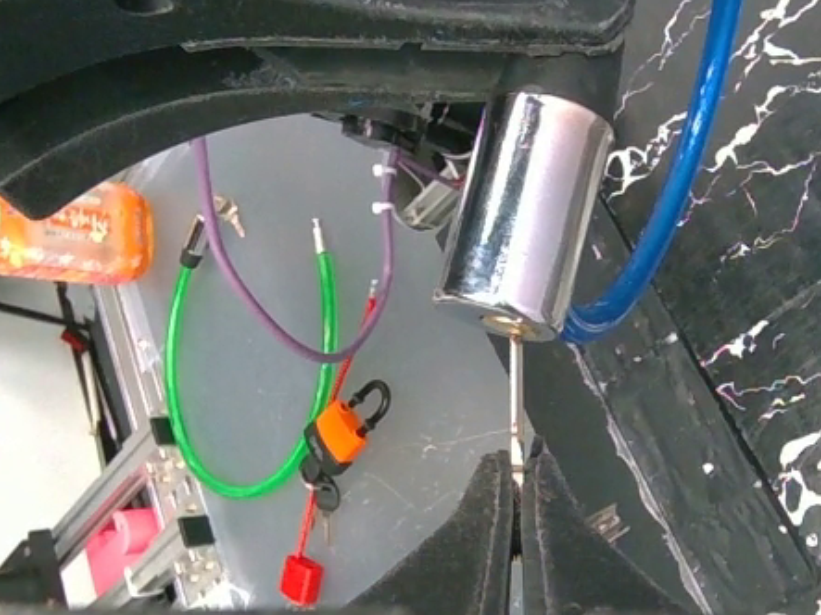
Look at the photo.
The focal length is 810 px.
Placing a thin print of this photo face down on a lightbox and looking down through the paper, which side would the orange bottle @ 84,245 appear on: right or left?

right

Turned a quarter turn clockwise, would the orange bottle @ 84,245 sit above the cylinder @ 519,226 in the picture?

yes

